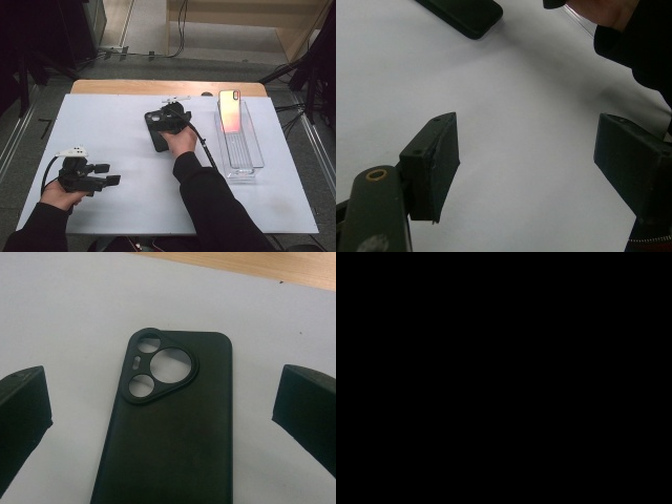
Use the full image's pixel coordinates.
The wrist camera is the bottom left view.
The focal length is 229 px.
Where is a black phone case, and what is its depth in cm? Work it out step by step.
Location: (172, 425)
Opposite edges: (111, 415), (231, 415)
Span in the image = 231 - 111 = 120 px
Real span: about 7.6 cm
Distance = focal length * real span / span in the image = 229 * 7.6 / 120 = 14.5 cm
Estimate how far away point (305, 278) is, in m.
0.226
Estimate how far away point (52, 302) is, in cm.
23.0
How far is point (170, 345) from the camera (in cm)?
17.0
